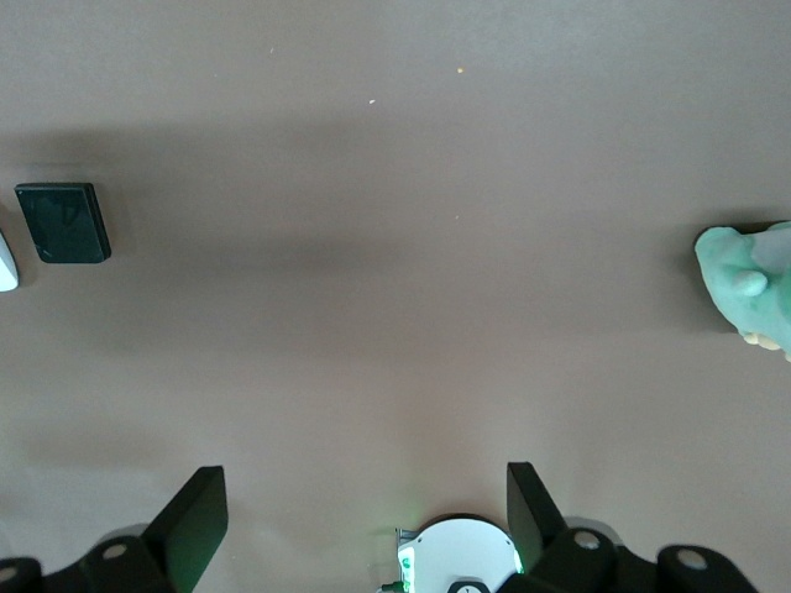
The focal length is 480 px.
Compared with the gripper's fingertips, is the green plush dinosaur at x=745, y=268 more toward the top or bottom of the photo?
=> The green plush dinosaur at x=745, y=268 is nearer the top of the photo than the gripper's fingertips.
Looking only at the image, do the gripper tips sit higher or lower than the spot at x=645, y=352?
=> The gripper tips are lower in the image.
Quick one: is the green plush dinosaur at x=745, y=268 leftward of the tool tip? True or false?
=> false
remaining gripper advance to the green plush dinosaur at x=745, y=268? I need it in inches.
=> About 10.1 in, forward only.
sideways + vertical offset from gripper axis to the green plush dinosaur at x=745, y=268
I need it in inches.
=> Move 12.5 in right and 2.2 in up.
